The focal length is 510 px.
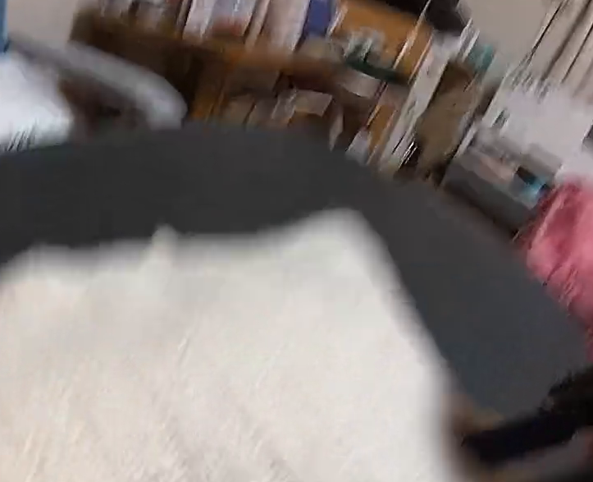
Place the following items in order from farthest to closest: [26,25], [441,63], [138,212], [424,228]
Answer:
1. [441,63]
2. [26,25]
3. [424,228]
4. [138,212]

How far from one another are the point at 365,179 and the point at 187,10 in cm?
92.8

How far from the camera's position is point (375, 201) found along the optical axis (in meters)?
0.58

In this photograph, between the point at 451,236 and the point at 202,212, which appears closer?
the point at 202,212

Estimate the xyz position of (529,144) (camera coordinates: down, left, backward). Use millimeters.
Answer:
(-625, -1315, -2650)

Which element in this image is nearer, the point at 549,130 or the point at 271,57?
the point at 271,57

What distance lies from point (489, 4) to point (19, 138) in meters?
2.77

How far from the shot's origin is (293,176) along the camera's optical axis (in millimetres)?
565

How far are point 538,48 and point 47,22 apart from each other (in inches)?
99.71

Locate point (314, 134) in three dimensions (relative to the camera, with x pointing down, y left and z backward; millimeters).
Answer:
(-165, -30, -765)

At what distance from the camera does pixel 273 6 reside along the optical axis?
63.29 inches

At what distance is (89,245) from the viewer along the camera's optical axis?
32.8 cm

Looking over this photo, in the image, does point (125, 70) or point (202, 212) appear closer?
point (202, 212)

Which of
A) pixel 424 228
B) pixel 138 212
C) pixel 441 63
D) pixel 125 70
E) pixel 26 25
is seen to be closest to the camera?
pixel 138 212

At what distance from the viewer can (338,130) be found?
6.103 ft

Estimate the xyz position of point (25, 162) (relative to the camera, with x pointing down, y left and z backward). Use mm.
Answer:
(-86, 240, -414)

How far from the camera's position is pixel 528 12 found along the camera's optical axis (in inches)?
100.50

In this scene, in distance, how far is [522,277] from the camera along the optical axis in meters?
0.57

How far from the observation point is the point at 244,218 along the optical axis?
1.424 ft

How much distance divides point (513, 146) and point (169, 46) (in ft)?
6.71

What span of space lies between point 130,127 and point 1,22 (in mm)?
590

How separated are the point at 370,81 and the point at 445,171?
1.17 metres

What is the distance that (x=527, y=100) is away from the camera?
2642 millimetres
